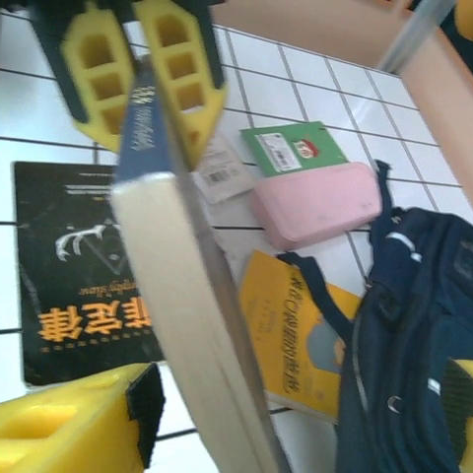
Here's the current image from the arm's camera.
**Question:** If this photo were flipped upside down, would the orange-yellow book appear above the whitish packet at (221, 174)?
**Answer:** Yes

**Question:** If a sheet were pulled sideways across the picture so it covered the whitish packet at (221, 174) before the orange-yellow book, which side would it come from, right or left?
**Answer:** Left

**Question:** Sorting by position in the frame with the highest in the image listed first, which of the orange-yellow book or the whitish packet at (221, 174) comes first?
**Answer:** The whitish packet

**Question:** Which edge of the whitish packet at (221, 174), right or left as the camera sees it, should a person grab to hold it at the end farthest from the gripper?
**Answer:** Left

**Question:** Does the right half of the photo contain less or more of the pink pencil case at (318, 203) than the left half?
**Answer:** More

